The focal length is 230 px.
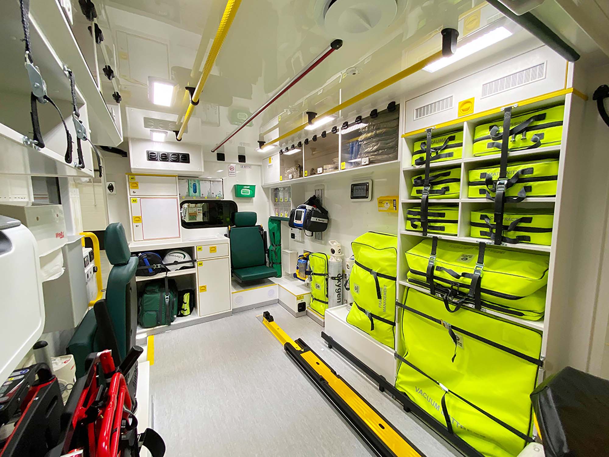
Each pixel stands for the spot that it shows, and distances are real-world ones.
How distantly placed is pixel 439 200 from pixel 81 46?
92.1 inches

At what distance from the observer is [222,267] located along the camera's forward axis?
11.3 ft

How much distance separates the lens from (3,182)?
1.43m

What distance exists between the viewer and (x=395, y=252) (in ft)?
6.84

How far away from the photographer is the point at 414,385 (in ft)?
6.14

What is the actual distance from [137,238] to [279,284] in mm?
2204

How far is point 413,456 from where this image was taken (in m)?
1.45

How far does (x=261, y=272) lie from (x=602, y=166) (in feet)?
11.9

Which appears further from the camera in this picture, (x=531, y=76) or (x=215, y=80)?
(x=215, y=80)

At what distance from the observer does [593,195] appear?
136cm

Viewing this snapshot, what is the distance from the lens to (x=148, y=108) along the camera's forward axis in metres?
2.17

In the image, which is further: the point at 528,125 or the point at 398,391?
the point at 398,391

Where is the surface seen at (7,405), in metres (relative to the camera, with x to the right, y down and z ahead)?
(-0.93, 0.55, 0.73)

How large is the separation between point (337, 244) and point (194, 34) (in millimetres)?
2481

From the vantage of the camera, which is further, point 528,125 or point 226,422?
point 226,422

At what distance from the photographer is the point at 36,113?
72 centimetres

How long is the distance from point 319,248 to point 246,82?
253cm

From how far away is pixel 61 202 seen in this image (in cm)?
220

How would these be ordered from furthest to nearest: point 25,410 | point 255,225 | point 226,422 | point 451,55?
point 255,225, point 226,422, point 451,55, point 25,410

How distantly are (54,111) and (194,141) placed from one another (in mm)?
2188

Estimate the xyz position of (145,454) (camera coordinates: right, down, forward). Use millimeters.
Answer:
(-893, 1267, 1306)

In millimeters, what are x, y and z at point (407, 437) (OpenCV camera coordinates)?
(736, 1490, 1664)

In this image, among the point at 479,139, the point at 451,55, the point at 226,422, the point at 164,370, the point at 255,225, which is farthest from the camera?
the point at 255,225
